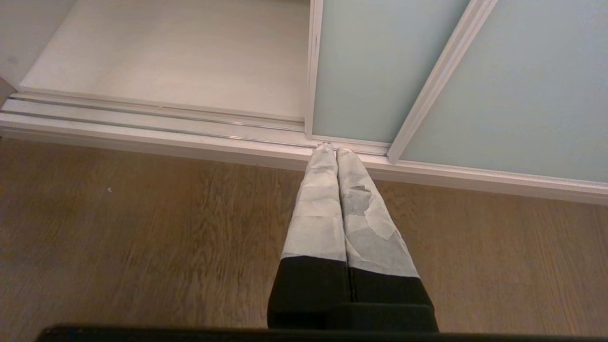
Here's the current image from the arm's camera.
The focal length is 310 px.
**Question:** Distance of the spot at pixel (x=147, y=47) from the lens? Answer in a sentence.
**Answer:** The picture puts the spot at pixel (x=147, y=47) at a depth of 820 millimeters.

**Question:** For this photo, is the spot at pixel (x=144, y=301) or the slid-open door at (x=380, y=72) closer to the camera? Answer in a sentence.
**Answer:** When the spot at pixel (x=144, y=301) and the slid-open door at (x=380, y=72) are compared by distance to the camera, the closer is the slid-open door at (x=380, y=72).

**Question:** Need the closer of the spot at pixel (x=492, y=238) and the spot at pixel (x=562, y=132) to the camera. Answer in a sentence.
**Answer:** Depth-wise, of the spot at pixel (x=492, y=238) and the spot at pixel (x=562, y=132), the nearer is the spot at pixel (x=562, y=132).

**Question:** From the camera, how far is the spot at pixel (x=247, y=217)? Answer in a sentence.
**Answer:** From where the picture was taken, the spot at pixel (x=247, y=217) is about 716 millimeters away.

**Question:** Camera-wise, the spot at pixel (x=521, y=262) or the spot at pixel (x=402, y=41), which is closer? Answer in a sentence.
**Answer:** Between the spot at pixel (x=521, y=262) and the spot at pixel (x=402, y=41), the one more in the foreground is the spot at pixel (x=402, y=41).

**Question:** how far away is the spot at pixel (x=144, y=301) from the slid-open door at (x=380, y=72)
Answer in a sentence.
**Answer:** As the crow flies, the slid-open door at (x=380, y=72) to the spot at pixel (x=144, y=301) is 647 millimeters.

